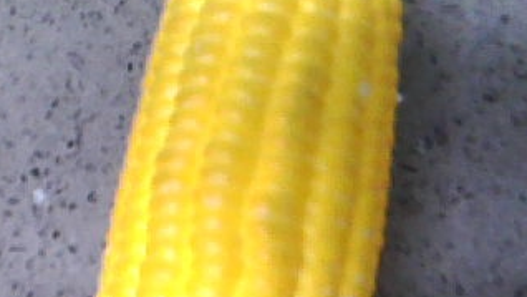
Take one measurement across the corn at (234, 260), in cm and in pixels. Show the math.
Actual span ≈ 4.8 cm
Edge pixels: (107, 241), (375, 281)
Span in pixels = √((375 - 107)² + (281 - 241)²) = 271 px
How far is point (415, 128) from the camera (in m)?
0.179
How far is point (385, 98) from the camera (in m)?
0.146
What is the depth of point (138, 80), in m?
0.184
